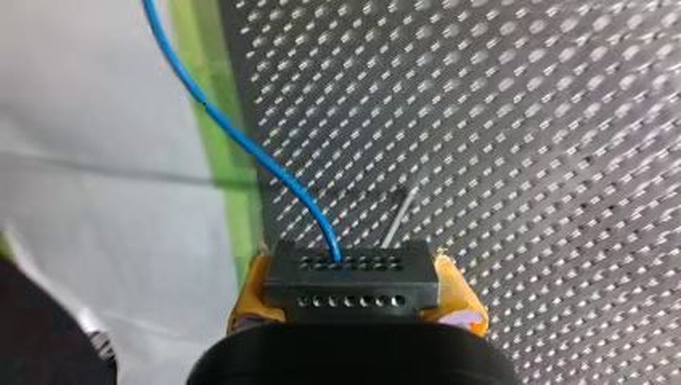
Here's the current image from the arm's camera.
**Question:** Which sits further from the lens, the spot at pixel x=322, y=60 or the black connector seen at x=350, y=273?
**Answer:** spot at pixel x=322, y=60

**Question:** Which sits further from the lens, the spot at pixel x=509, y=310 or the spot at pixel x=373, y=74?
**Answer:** spot at pixel x=509, y=310

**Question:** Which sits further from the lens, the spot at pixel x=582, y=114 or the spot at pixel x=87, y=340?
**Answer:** spot at pixel x=87, y=340

